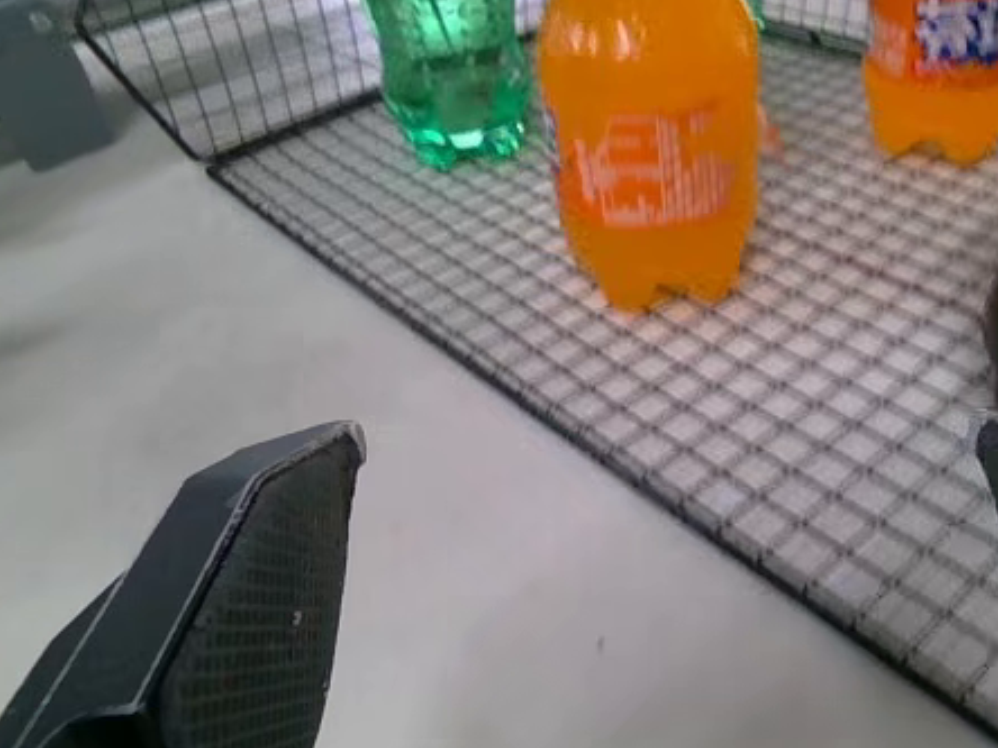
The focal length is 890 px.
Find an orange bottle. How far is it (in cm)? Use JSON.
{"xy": [648, 32], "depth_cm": 22.1}
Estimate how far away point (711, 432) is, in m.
0.222
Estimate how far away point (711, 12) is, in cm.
22.6
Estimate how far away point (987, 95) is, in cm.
30.4
